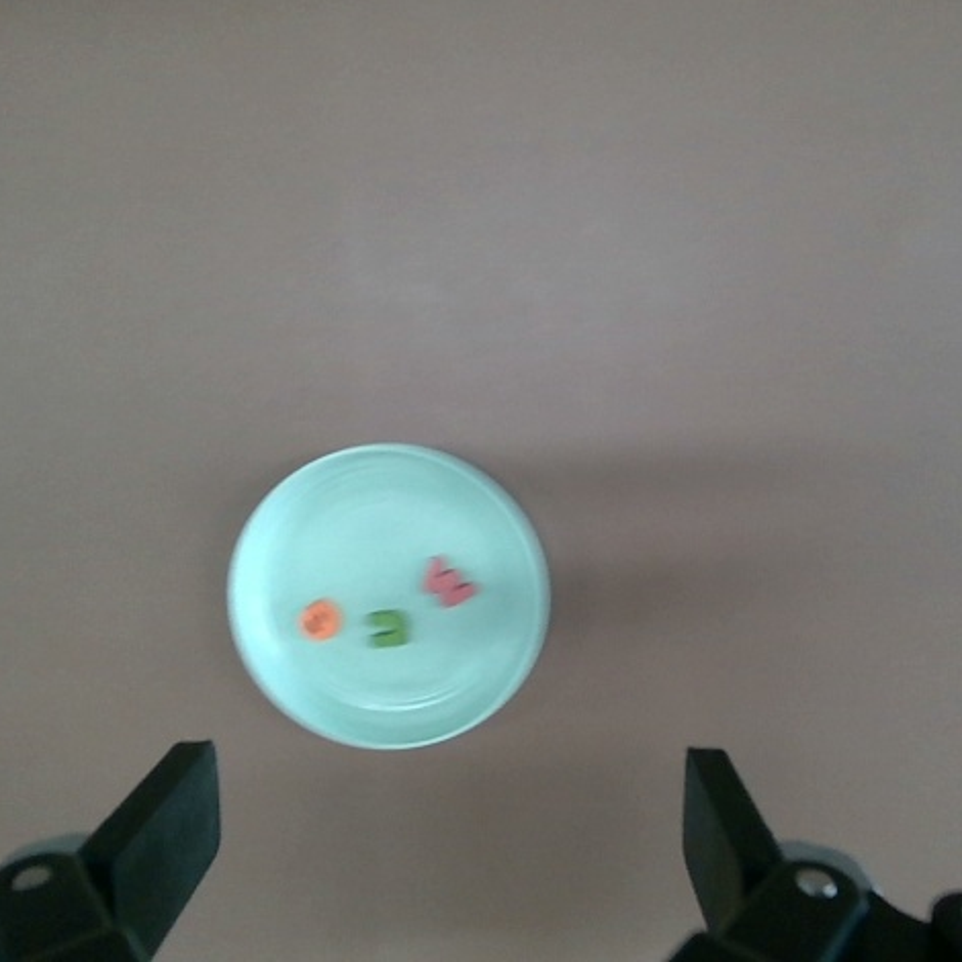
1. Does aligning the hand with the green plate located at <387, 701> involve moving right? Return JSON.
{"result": false}
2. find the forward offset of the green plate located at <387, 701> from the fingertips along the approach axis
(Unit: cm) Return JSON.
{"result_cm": 34.9}
